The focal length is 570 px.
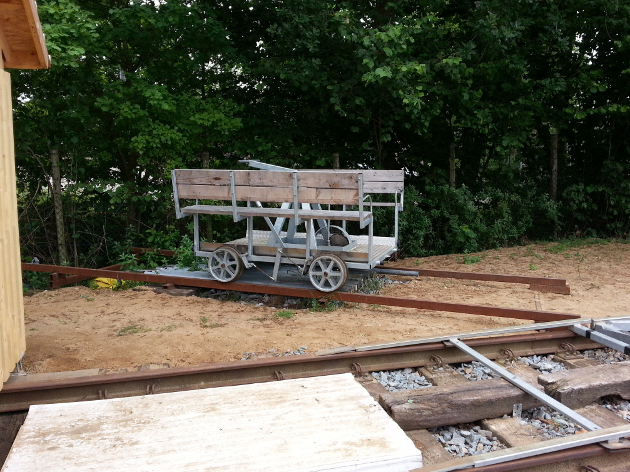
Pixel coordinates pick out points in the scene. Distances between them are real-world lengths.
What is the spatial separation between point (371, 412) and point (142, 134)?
9.44 metres

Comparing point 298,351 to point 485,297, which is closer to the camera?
point 298,351

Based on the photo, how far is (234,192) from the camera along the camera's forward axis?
8.88 meters

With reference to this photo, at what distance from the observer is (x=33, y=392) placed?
4.44 metres

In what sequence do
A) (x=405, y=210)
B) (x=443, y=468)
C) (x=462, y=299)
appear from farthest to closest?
(x=405, y=210) → (x=462, y=299) → (x=443, y=468)

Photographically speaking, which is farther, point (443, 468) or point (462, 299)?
point (462, 299)

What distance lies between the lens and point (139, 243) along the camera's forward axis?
1324cm

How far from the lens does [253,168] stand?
14.1 meters

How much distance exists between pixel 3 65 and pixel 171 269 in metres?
5.91

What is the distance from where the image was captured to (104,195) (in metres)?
13.0

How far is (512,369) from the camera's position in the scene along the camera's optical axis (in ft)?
17.0

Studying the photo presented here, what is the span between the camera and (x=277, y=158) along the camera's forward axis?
13441 millimetres

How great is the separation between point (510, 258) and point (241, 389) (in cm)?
943

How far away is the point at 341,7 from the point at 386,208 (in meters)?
4.65

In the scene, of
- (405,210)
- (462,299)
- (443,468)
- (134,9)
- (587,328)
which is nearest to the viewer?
(443,468)

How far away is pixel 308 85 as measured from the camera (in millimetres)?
13072

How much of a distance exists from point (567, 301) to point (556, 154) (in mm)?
7926

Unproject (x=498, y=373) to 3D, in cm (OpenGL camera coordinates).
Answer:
(148, -111, -460)

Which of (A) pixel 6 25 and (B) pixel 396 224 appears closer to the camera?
(A) pixel 6 25

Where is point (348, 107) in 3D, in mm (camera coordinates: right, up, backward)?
(786, 2985, -13319)

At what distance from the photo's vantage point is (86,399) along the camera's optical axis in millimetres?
4534

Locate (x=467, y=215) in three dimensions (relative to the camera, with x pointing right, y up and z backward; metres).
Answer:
(3.66, 0.48, -13.76)

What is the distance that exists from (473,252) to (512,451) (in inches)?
413
